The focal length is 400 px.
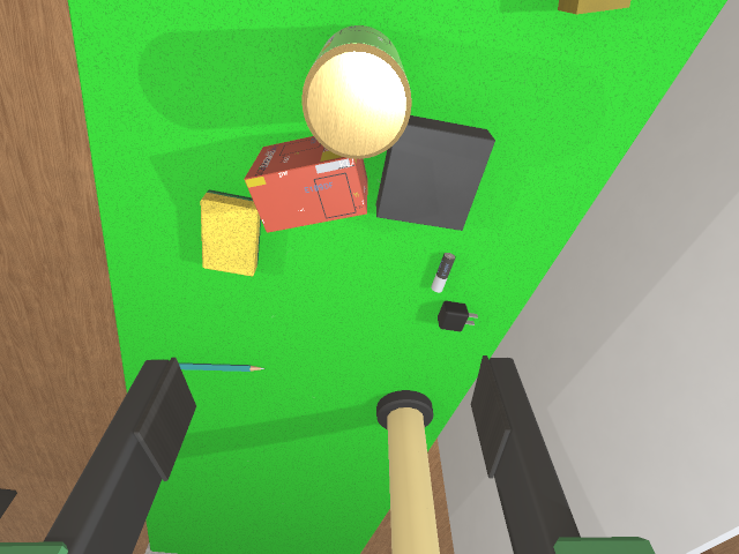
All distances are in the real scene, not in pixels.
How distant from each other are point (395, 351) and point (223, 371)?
0.257m

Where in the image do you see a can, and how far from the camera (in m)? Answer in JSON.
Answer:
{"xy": [357, 94], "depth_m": 0.266}

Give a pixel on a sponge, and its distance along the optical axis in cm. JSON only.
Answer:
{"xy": [230, 233], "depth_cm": 42.8}

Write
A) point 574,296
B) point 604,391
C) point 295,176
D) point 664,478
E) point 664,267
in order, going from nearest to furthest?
point 295,176 < point 664,478 < point 664,267 < point 604,391 < point 574,296

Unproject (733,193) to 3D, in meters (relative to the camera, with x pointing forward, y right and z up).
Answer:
(0.620, 0.557, 0.128)

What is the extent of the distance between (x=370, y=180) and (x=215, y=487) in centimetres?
72.8

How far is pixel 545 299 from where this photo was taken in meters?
1.035

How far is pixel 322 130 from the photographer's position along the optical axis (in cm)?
28.0

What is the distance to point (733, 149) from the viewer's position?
24.96 inches

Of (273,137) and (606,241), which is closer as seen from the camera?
(273,137)

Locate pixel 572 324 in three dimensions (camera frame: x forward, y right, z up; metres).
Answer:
(0.916, 0.459, -0.108)

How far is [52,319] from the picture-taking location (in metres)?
1.683

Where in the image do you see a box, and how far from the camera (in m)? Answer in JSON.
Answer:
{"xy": [305, 185], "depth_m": 0.339}

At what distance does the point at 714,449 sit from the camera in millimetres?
571

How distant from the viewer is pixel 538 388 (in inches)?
38.86

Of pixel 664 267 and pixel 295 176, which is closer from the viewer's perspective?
pixel 295 176

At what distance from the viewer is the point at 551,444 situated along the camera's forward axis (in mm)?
901

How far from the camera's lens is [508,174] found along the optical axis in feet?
1.364

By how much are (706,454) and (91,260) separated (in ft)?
5.908

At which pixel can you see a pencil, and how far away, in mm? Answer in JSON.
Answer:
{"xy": [218, 367], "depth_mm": 584}

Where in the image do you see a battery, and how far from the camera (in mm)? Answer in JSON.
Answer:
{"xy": [442, 271], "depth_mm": 473}

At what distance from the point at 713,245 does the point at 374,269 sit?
55.3 centimetres

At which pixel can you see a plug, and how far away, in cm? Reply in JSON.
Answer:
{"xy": [454, 316], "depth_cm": 50.2}
